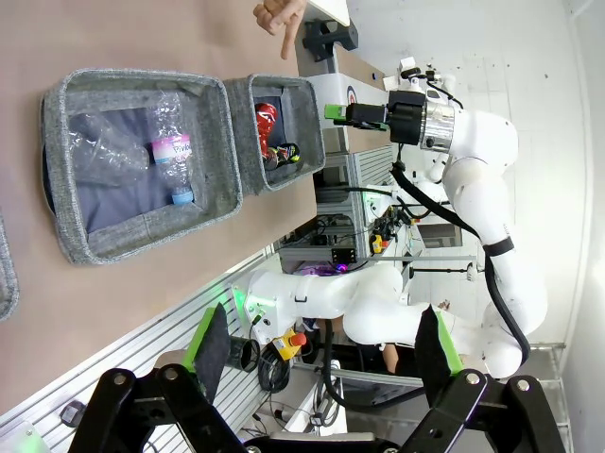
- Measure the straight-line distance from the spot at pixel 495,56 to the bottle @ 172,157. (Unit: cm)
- 321.9cm.
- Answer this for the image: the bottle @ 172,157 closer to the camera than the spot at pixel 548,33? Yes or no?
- Yes.
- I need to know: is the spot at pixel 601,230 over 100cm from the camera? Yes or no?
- Yes.
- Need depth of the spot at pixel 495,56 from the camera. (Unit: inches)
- 99.5in.
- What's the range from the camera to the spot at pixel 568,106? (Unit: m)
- 2.337m.
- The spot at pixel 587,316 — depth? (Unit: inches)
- 97.2in.
